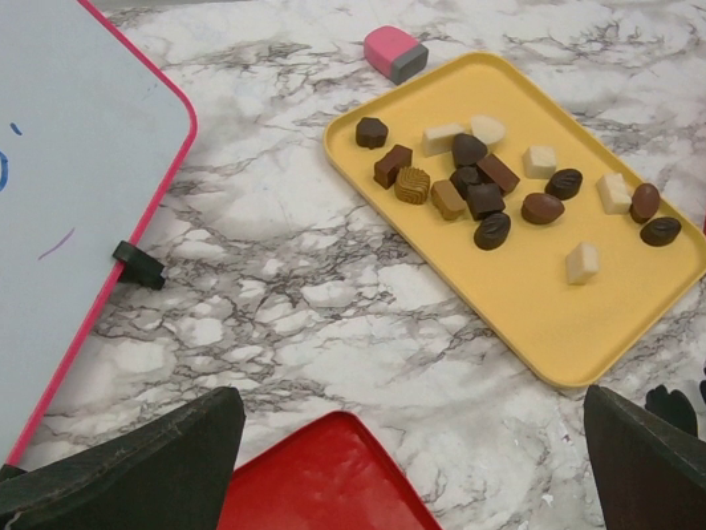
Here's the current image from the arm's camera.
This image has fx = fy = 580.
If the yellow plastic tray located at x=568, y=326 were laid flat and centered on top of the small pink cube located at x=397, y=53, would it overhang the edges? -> yes
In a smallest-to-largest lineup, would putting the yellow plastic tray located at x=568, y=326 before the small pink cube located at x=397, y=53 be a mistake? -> yes
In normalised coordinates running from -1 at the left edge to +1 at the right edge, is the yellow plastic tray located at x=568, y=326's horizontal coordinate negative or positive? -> positive
